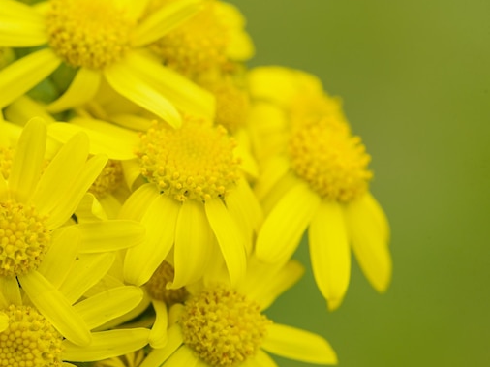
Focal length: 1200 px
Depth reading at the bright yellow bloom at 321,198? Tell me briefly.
Estimated at 9.7 centimeters.
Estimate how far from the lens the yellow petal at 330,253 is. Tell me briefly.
Somewhere near 9.4 centimeters.
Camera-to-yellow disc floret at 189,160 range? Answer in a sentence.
It's 8.8 centimeters away.
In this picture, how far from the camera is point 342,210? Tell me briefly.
Maybe 9.8 centimeters.
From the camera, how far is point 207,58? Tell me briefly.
Around 9.7 centimeters.
